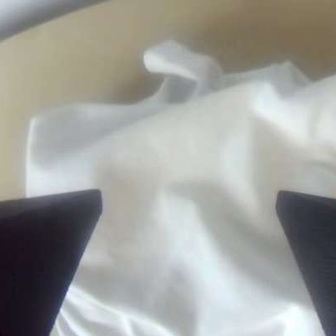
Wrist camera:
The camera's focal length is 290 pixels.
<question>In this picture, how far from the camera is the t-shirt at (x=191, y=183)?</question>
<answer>156 mm</answer>
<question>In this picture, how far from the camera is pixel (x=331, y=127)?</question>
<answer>138 mm</answer>
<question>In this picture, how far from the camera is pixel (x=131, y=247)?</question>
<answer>164 mm</answer>
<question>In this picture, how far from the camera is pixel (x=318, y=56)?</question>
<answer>232 mm</answer>
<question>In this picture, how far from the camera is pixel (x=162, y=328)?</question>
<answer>149 mm</answer>
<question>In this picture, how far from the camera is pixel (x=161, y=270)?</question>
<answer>156 mm</answer>
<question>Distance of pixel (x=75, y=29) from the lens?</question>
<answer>315 mm</answer>
